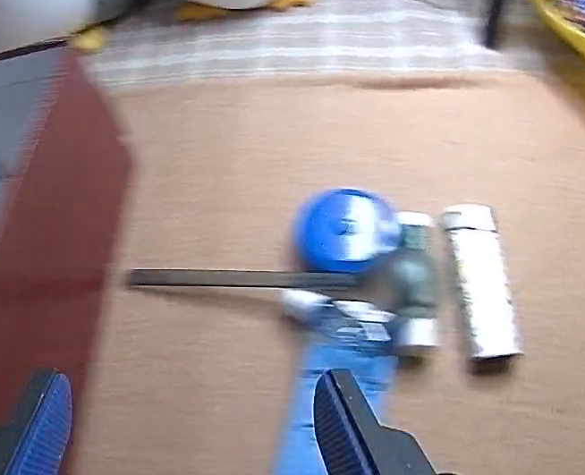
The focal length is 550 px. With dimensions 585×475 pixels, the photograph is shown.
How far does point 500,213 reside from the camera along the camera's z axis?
0.933 feet

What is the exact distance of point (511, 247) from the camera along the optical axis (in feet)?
0.895

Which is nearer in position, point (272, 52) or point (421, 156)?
point (421, 156)

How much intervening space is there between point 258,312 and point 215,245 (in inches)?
1.86

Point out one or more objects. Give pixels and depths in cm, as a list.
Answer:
- blue round lid [345, 233]: 27.2 cm
- blue plastic strip [327, 422]: 10.7 cm
- white cylinder [481, 292]: 25.2 cm
- thin metal rod [233, 279]: 27.6 cm

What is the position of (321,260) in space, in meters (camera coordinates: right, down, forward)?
(0.014, 0.011, 0.267)

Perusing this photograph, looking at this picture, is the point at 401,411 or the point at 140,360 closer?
the point at 401,411

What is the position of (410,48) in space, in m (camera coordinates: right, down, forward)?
(0.085, -0.129, 0.364)

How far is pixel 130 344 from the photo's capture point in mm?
266

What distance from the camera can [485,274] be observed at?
0.257 metres

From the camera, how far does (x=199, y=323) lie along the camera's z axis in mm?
269

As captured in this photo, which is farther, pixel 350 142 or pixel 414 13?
pixel 414 13

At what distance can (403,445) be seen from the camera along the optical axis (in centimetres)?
9.2

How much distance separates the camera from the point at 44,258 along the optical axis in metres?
0.218

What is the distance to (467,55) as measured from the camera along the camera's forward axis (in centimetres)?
35.2

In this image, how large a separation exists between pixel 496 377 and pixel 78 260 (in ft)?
0.671

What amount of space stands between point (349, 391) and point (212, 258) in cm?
19.0

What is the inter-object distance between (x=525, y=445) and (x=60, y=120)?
0.843 ft
